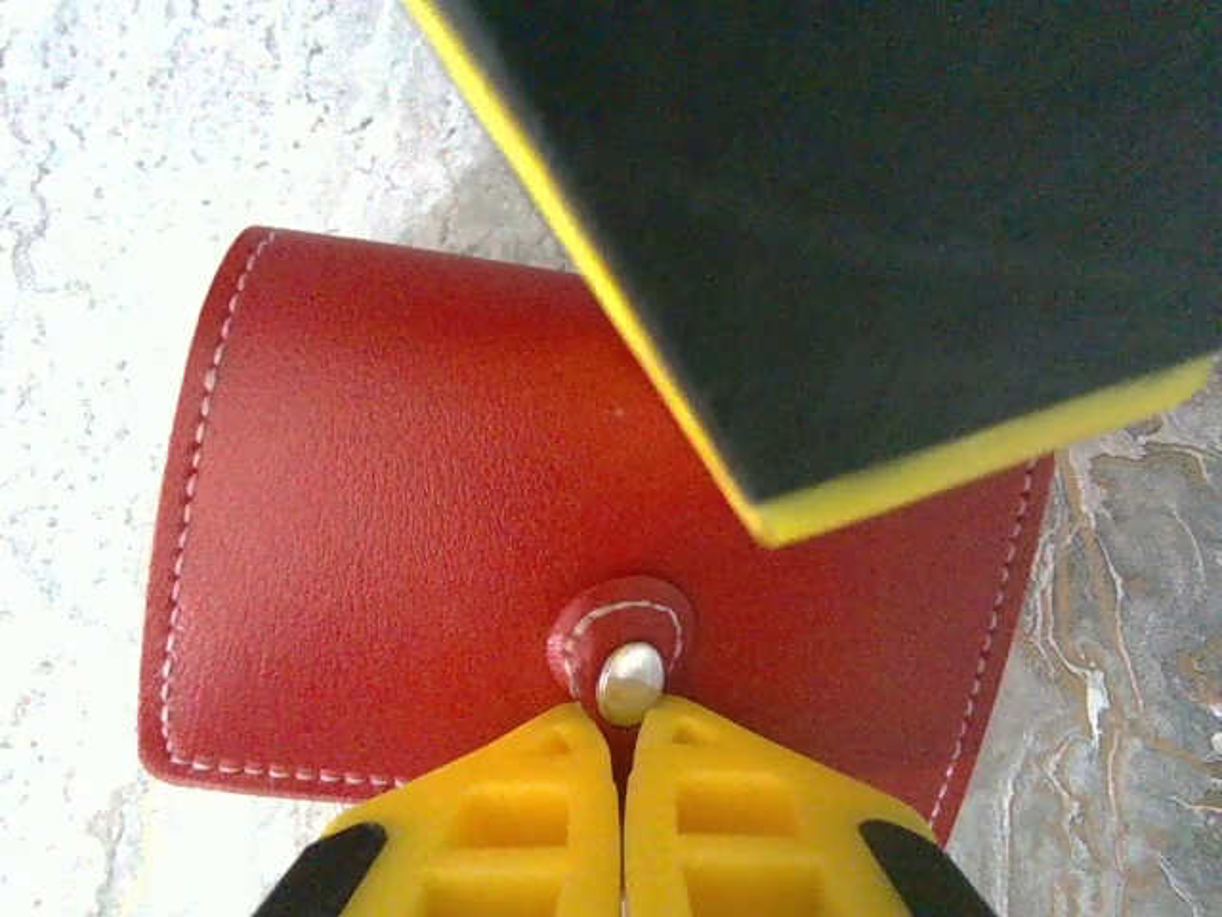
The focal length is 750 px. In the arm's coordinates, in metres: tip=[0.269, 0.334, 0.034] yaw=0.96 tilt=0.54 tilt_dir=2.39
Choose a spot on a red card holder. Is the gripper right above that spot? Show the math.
Red card holder: pixel (426, 449)
Spot straight below the gripper: (611, 707)
Offset right in the picture ≈ -0.023 m
Offset up in the picture ≈ 0.036 m
Picture right, in the arm's axes = (cos(yaw), sin(yaw)) = (cos(0.96), sin(0.96)) = (0.574, 0.819)
Picture up, in the arm's axes = (-sin(yaw), cos(yaw)) = (-0.819, 0.574)
Move = offset right · picture right + offset up · picture up = -0.023 · (0.574, 0.819) + 0.036 · (-0.819, 0.574) = (-0.043, 0.002) m
Target = tip + move = (0.269, 0.334) + (-0.043, 0.002) = (0.226, 0.336) m
Distance to move = √((-0.043)² + 0.002²) = 0.043 m
Lined up (within 0.02 m)? 0.043 ≥ 0.02, so no
